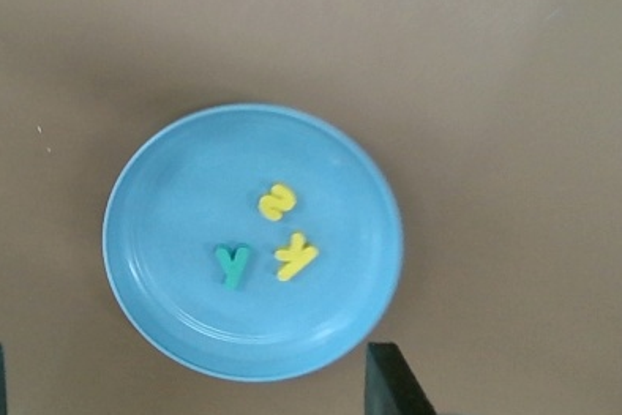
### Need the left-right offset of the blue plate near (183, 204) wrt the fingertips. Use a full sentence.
For the fingers to line up with the blue plate, the hand should shift 1.9 cm to the left.

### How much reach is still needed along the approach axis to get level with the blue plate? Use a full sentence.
Projected onto the approach axis, the distance from the fingertips to the blue plate comes to 25.8 cm.

